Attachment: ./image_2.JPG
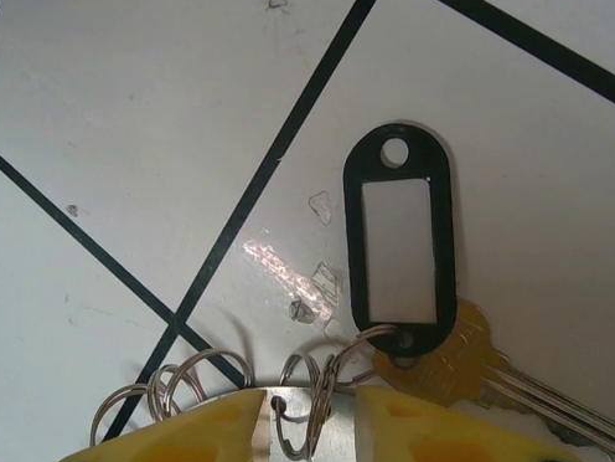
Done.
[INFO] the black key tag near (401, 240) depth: 10.5 centimetres
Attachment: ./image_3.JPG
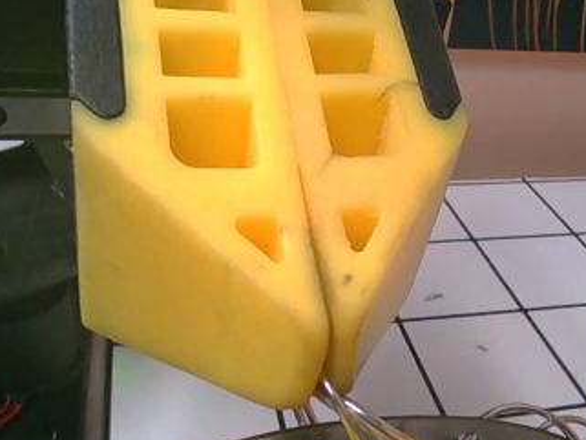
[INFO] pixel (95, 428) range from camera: 41.7 centimetres
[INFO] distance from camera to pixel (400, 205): 8.7 centimetres
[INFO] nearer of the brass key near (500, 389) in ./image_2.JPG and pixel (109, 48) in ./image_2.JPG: the brass key near (500, 389) in ./image_2.JPG
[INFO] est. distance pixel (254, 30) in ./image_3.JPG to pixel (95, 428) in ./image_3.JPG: 36.8 centimetres
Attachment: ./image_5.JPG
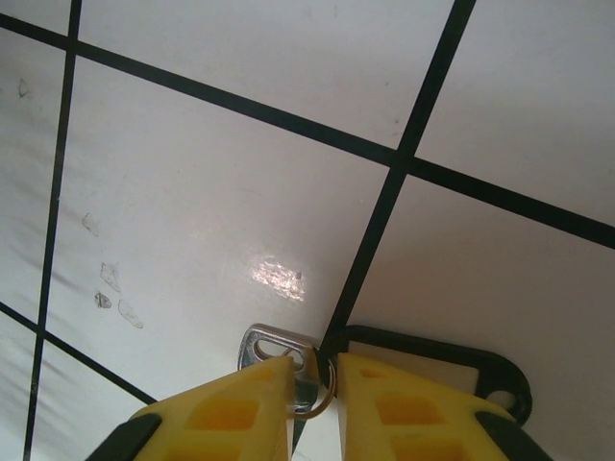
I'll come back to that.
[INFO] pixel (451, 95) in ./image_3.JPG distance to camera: 9.9 centimetres
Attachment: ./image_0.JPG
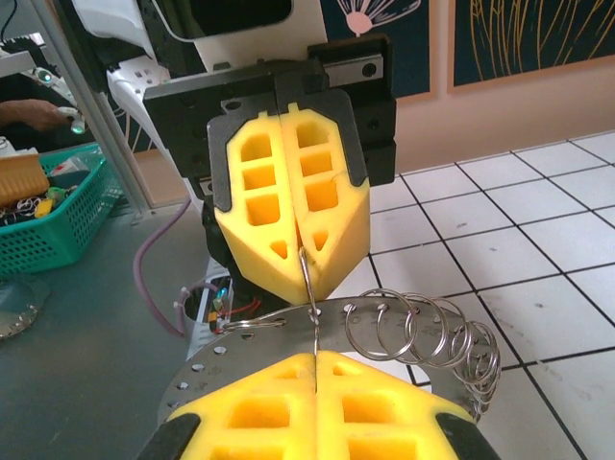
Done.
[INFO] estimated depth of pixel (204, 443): 5.6 centimetres
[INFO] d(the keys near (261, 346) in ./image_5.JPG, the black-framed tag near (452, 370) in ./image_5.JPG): 4.9 centimetres
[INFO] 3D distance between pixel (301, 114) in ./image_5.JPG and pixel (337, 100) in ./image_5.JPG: 0.9 centimetres
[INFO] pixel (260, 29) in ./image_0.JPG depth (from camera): 14.6 centimetres
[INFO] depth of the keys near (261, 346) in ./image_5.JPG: 10.5 centimetres
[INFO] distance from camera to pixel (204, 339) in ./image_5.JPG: 11.2 centimetres
